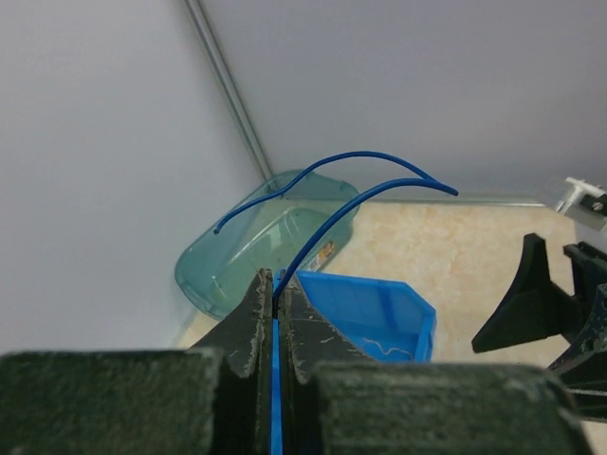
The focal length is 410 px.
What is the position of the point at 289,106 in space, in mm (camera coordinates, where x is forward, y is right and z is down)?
(869, -31, -256)

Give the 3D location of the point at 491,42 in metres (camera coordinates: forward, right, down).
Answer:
(0.648, 0.290, -0.287)

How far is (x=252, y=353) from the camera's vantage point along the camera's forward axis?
74 mm

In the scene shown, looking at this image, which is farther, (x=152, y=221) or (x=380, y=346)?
(x=152, y=221)

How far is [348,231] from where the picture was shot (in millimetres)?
811

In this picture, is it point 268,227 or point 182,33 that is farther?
point 268,227

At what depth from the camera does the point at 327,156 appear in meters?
0.933

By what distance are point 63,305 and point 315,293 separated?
384mm

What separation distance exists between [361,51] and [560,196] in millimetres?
515

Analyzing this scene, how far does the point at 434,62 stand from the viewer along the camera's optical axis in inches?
27.55

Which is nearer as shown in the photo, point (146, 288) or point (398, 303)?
point (398, 303)

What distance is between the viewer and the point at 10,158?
51.0cm

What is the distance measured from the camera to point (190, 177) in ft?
2.656

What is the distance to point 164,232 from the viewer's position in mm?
756

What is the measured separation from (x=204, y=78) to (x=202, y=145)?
0.136 metres

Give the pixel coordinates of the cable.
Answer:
(349, 207)

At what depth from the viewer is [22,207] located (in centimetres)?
52.6

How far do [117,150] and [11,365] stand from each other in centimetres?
69.7
